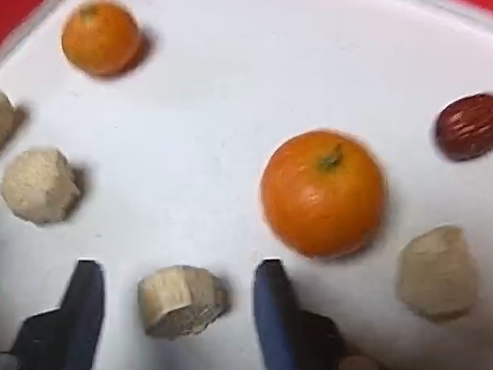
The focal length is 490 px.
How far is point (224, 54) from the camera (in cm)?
19.4
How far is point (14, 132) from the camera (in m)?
0.201
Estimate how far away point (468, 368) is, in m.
0.109
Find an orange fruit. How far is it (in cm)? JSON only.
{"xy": [321, 183], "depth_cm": 12.0}
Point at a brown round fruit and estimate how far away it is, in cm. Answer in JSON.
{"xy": [471, 125], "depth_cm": 13.4}
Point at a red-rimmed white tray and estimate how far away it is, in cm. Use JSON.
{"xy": [281, 24], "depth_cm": 19.6}
